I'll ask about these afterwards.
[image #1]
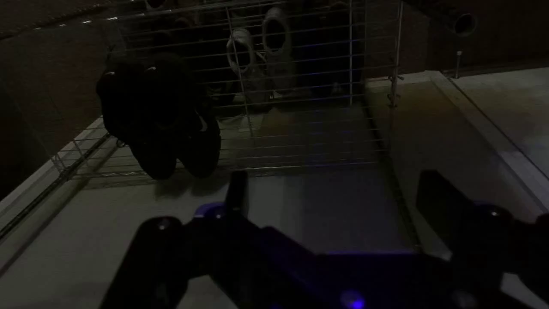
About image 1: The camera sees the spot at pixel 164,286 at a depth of 0.085 m.
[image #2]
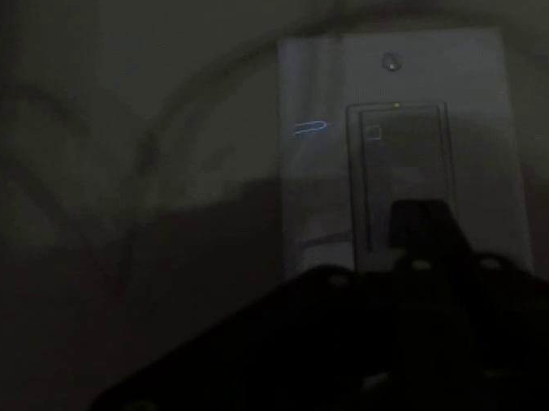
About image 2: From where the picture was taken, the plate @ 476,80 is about 0.205 m away.
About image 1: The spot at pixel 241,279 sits 0.100 m from the camera.
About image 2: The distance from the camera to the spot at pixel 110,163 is 0.208 m.
